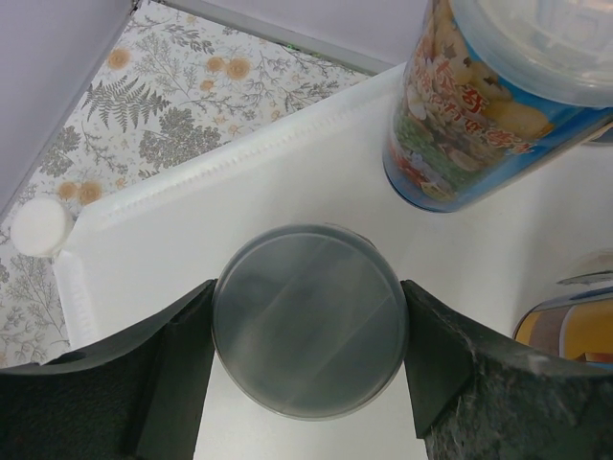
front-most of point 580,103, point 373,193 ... Point 580,103.
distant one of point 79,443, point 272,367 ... Point 272,367.
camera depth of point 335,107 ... 8.6 inches.
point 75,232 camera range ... 8.6 inches.
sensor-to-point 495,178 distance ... 5.3 inches.
